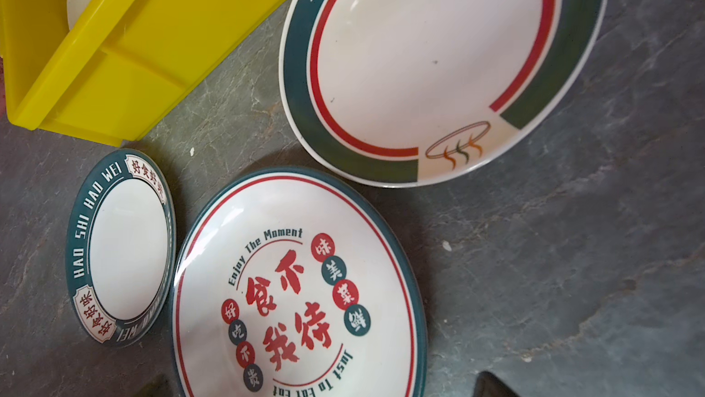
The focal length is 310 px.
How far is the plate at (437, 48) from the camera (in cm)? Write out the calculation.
Actual span ≈ 16.9 cm
Edges: (279, 69), (579, 69)
Span in the image = 579 - 279 = 300 px
Distance = focal length × actual span / span in the image = 310 × 16.9 / 300 = 17.5 cm
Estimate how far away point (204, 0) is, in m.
0.216
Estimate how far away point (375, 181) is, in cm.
17.9
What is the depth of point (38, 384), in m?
0.383
